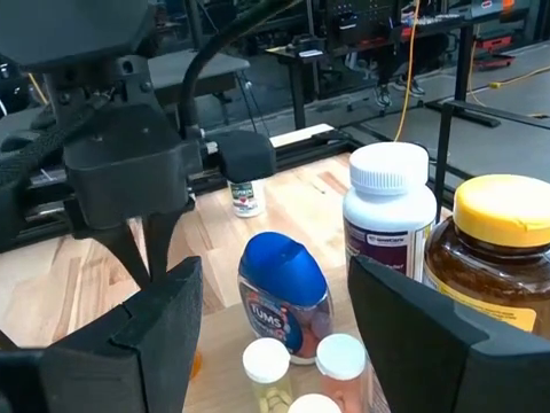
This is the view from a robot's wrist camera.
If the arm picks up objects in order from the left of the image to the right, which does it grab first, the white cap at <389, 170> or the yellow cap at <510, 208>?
the white cap

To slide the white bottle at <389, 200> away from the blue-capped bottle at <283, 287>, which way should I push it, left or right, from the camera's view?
right

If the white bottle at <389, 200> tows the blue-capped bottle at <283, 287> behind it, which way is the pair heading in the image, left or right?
right

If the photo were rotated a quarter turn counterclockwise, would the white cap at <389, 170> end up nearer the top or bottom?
top

